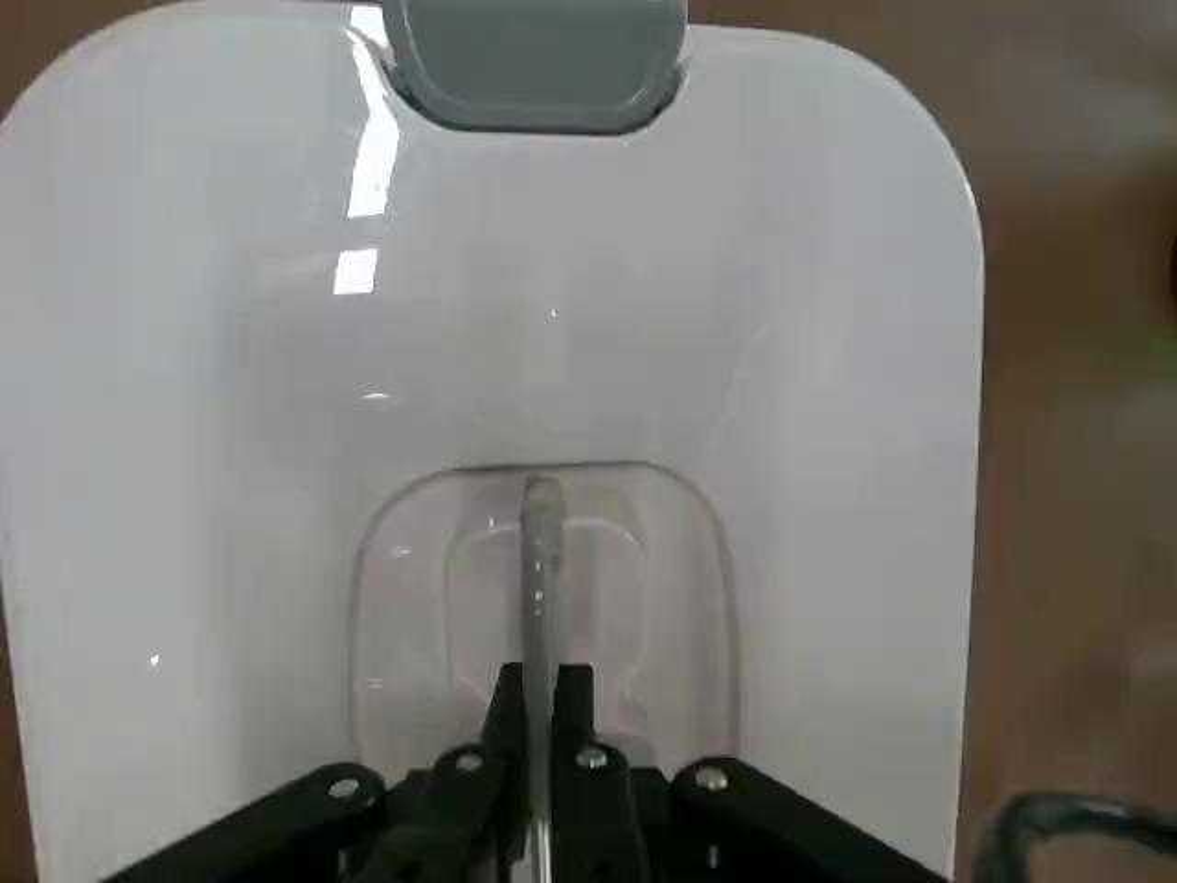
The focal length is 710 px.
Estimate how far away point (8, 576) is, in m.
0.144
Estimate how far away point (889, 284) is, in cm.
17.2
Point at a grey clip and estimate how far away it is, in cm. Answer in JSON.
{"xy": [508, 65], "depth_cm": 14.9}
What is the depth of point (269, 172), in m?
0.146
